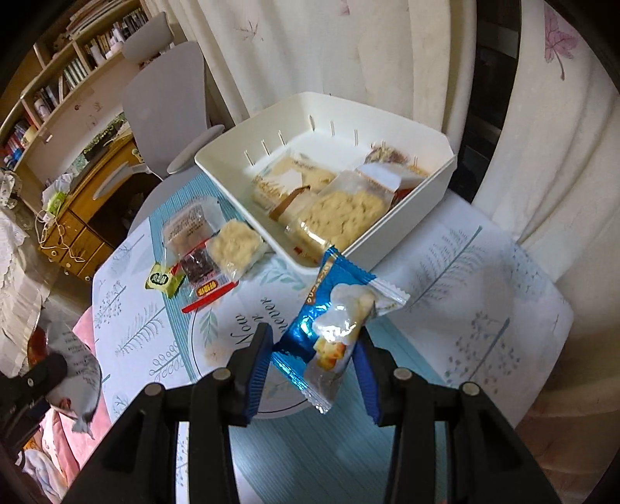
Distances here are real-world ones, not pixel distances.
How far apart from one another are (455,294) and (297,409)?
20.7 centimetres

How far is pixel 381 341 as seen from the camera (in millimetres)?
222

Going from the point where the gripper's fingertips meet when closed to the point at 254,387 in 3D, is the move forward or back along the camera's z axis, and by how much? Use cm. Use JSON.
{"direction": "back", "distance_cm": 4.9}

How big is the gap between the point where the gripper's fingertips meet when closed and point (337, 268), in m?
0.039

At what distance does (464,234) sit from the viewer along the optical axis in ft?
0.833

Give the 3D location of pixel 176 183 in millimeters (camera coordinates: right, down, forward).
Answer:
(-542, -338, 805)

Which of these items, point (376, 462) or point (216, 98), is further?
point (216, 98)

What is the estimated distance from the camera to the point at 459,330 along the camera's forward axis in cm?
20.6

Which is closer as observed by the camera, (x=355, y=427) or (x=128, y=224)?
(x=355, y=427)

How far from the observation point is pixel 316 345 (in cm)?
11.0

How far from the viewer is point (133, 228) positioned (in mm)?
755

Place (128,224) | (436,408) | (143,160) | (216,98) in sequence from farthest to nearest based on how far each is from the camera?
(128,224) → (143,160) → (216,98) → (436,408)

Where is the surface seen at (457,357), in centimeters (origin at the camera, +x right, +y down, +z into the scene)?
(14.8, 9.1, 19.4)

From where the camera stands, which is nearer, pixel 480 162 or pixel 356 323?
pixel 356 323

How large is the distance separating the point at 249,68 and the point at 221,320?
1.639ft

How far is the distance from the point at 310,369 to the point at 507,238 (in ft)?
1.009

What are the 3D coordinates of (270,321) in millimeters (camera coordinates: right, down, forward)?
(-45, 60, 258)

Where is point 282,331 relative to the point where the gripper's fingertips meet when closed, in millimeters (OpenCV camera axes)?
(-32, 33, 120)

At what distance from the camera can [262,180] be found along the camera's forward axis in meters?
0.324

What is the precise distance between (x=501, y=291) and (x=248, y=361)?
27.7cm

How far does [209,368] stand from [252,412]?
210mm

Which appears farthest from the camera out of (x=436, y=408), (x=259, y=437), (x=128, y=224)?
(x=128, y=224)

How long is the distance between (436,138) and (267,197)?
0.787 feet

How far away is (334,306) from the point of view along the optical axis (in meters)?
0.110

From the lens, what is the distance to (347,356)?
0.106m

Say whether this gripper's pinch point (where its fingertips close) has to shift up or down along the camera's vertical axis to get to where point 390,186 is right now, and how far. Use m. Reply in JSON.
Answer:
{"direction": "up", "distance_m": 0.119}

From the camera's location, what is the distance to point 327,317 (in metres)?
0.110
